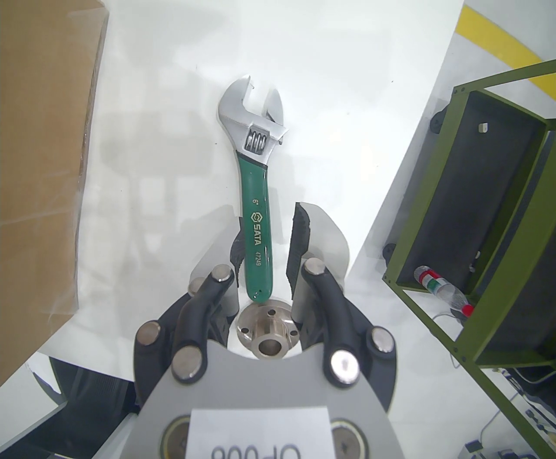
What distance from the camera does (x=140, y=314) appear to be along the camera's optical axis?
0.590 ft

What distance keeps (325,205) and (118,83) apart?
0.15 m

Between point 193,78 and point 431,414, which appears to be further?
point 431,414

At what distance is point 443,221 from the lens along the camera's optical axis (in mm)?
665

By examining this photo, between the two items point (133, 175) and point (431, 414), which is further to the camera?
point (431, 414)

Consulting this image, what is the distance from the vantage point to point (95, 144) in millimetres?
133

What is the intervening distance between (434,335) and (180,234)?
0.66 m

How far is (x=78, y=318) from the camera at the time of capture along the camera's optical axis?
18.2 cm

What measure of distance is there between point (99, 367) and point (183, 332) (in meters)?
0.23

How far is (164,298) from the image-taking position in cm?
17.4

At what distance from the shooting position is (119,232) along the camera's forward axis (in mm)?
155

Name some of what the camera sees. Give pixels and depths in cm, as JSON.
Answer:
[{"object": "green-handled wrench", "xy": [256, 208], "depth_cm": 13.8}]

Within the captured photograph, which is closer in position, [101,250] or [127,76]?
[127,76]

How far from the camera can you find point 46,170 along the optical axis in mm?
116

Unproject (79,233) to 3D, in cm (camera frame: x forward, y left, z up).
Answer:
(15.5, 14.8, -0.8)

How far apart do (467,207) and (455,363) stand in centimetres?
98.4

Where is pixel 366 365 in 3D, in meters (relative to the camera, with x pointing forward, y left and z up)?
(0.062, -0.030, -0.044)

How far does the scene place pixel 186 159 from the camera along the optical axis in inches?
5.40
